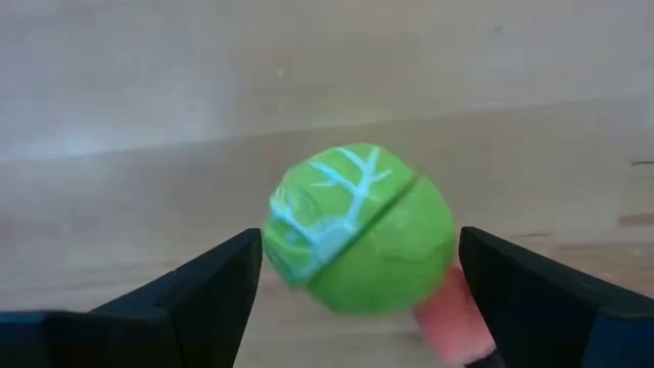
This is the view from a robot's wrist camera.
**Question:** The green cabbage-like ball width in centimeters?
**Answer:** 5.5cm

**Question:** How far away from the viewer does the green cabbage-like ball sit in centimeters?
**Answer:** 8.8cm

